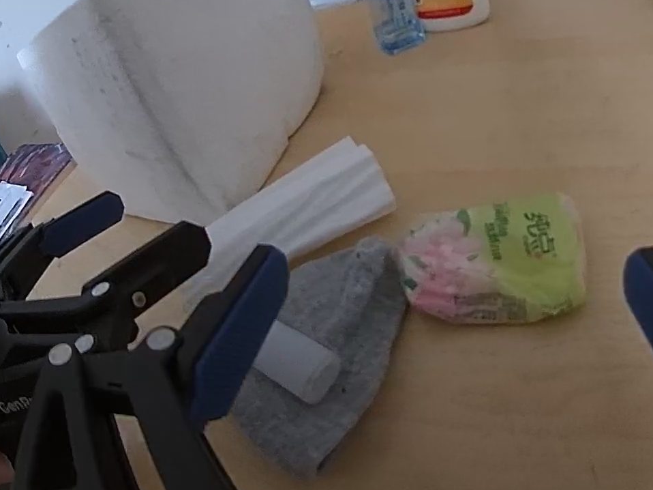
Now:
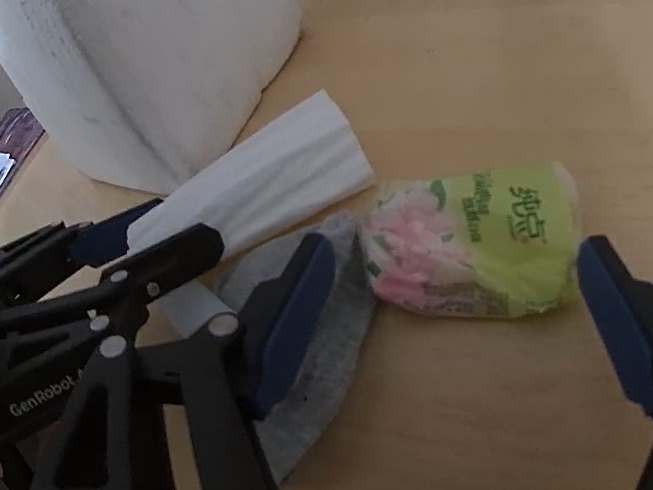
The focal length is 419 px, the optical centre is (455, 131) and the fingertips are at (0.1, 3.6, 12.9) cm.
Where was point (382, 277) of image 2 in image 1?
[418, 290]
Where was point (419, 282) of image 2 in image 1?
[451, 294]
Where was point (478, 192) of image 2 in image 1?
[498, 218]
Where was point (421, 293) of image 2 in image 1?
[452, 303]
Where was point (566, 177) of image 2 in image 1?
[569, 204]
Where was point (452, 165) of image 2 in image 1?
[468, 199]
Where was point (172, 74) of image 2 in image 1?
[214, 118]
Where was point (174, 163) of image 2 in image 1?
[214, 199]
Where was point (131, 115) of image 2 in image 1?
[178, 153]
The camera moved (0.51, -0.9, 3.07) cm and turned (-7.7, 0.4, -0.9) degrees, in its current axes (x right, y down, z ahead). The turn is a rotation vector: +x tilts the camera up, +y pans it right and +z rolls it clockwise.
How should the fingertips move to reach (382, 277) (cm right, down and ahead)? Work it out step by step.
Match in image 1: (418, 290)
Lens distortion: small
Corrected for the turn = (418, 290) rotated by (7.7, -0.4, 0.9) degrees = (415, 228)
Parallax in y = 228 - 277 = -49 px
Pixels from centre = 228 - 131 = 97 px
Depth = (focal length · move down - pixels from centre · move ahead) / parallax = (419 · (-0.9) - 97 · 3.07) / (-49) = (-377.1 - 297.79) / (-49) = -674.89 / (-49) = 13.8 cm
Right of the camera ≈ -2.6 cm
Down from the camera ≈ 5.1 cm
Offset = (right, down, depth) - fingertips = (-2.6, 5.1, 13.8) - (0.1, 3.6, 12.9) = (-2.7, 1.5, 0.9) cm
Would closing now pinch that exact spot? maybe
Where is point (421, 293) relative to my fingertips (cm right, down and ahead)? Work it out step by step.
Match in image 1: (452, 303)
Lens distortion: small
Corrected for the turn = (452, 303) rotated by (7.7, -0.4, 0.9) degrees = (447, 240)
Parallax in y = 240 - 293 = -53 px
Pixels from centre = 240 - 131 = 109 px
Depth = (focal length · move down - pixels from centre · move ahead) / parallax = (419 · (-0.9) - 109 · 3.07) / (-53) = (-377.1 - 334.63) / (-53) = -711.73 / (-53) = 13.4 cm
Right of the camera ≈ -1.2 cm
Down from the camera ≈ 5.5 cm
Offset = (right, down, depth) - fingertips = (-1.2, 5.5, 13.4) - (0.1, 3.6, 12.9) = (-1.3, 1.9, 0.5) cm
Would closing now pinch that exact spot? no
